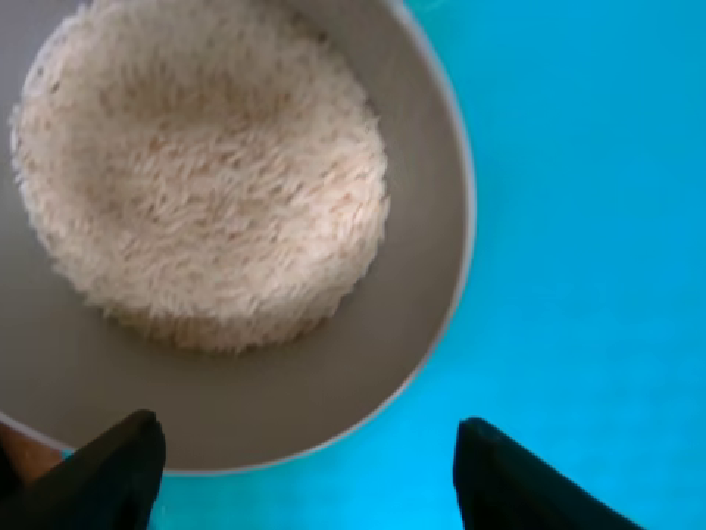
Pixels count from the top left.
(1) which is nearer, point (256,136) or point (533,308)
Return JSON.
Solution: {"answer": "point (256,136)"}
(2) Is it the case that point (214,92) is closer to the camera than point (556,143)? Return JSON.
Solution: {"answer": true}
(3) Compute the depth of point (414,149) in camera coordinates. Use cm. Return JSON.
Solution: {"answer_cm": 10.7}
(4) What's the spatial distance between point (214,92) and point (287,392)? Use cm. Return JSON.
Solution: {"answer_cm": 7.7}
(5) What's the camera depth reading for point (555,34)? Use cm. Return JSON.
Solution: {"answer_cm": 12.3}
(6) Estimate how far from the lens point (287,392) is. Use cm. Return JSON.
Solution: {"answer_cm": 12.4}
